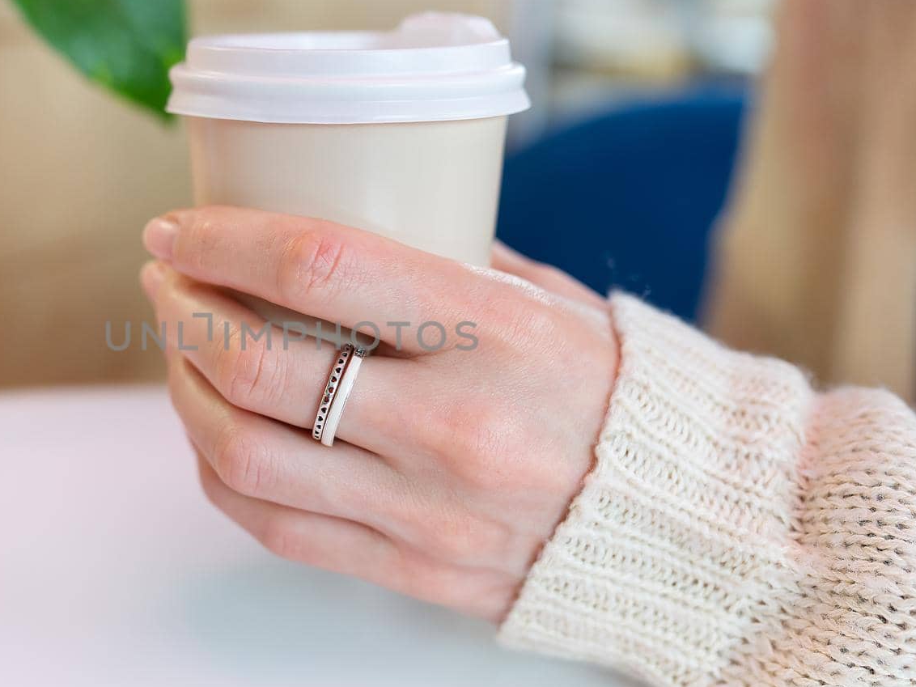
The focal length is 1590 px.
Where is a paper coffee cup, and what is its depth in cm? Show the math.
Pixel: (359, 127)
Opposite edges: (167, 107), (504, 140)
Apparent span = √((504 - 167)² + (140 - 107)²) = 339 px
Physical span ≈ 7.7 cm
Distance from the camera = focal length × physical span / apparent span = 1590 × 7.7 / 339 = 36.1 cm
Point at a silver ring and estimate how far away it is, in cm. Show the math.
Pixel: (337, 392)
Opposite edges: (321, 442), (353, 346)
Apparent span = √((353 - 321)² + (442 - 346)²) = 101 px
Physical span ≈ 2.3 cm
Distance from the camera = focal length × physical span / apparent span = 1590 × 2.3 / 101 = 36.2 cm
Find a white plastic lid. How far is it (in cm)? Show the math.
Pixel: (354, 74)
Opposite edges: (172, 82), (522, 69)
Apparent span = √((522 - 172)² + (82 - 69)²) = 350 px
Physical span ≈ 7.8 cm
Distance from the camera = focal length × physical span / apparent span = 1590 × 7.8 / 350 = 35.4 cm
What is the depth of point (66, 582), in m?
0.408
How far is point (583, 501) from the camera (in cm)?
36.8
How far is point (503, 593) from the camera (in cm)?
38.4
